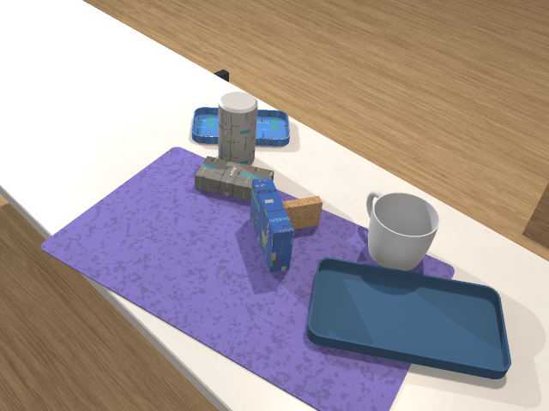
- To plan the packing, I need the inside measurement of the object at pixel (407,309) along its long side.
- Around 25.4 cm.
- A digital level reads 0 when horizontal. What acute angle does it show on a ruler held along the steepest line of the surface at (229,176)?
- Around 0 degrees.
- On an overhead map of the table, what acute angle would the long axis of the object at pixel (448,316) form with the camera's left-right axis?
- Around 10 degrees.
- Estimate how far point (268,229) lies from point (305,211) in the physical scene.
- Around 10.0 cm.
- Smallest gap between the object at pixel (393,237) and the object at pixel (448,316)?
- Around 1.0 cm.
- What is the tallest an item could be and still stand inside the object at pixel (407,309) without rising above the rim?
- Around 1.6 cm.
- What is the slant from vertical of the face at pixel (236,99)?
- Around 90 degrees.
